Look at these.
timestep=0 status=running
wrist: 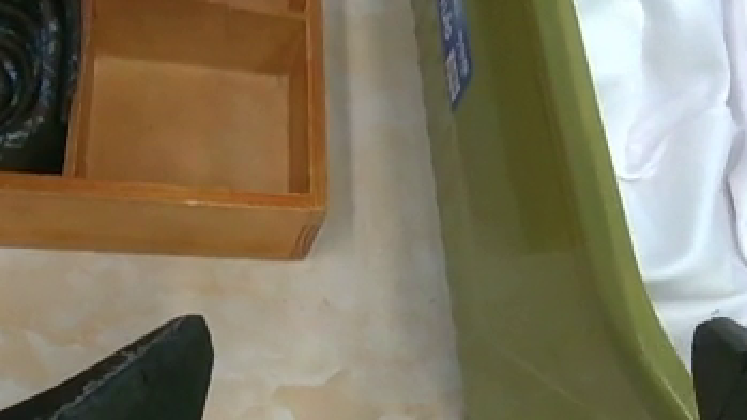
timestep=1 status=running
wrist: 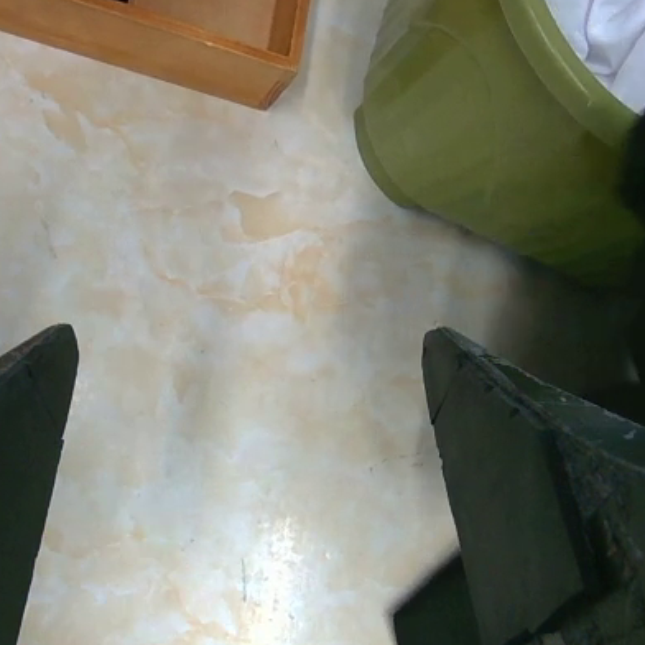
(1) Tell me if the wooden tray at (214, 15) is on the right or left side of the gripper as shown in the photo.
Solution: Left
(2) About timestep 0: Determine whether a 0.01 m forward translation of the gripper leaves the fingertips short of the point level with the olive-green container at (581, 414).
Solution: Yes
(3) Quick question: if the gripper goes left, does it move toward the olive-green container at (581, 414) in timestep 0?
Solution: No
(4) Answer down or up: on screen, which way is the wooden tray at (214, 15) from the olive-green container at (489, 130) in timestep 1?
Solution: Up
